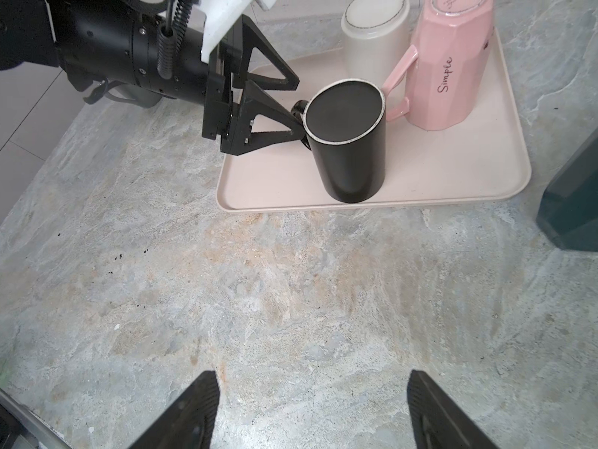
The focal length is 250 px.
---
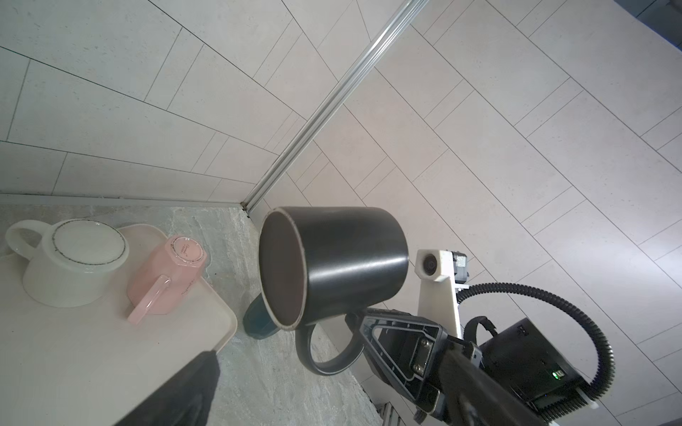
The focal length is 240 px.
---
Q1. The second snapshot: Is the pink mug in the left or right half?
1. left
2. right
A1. 1

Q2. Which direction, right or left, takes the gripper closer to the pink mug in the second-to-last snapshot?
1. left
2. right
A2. 2

